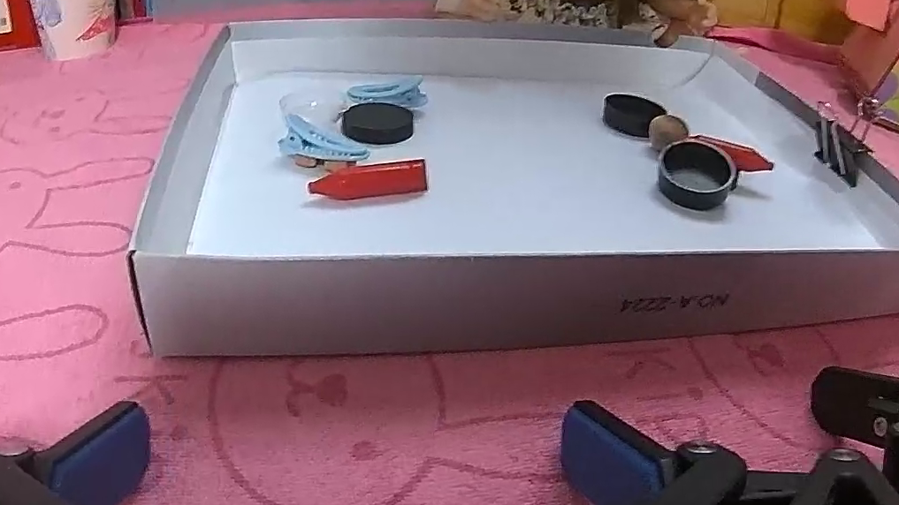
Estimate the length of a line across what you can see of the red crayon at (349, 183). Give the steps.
Actual size ≈ 4.6 cm
Edges: (307, 188), (427, 175)
Size in the image = sqrt((427 - 307)^2 + (188 - 175)^2) = 121 px
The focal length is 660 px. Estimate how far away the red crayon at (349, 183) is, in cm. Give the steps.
Depth = focal length * actual size / size in the image = 660 * 4.6 / 121 = 25.1 cm
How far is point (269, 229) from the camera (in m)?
0.234
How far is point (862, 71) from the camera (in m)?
0.378
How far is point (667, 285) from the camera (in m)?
0.170
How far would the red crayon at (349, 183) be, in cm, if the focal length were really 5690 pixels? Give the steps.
Depth = focal length * actual size / size in the image = 5690 * 4.6 / 121 = 216.3 cm
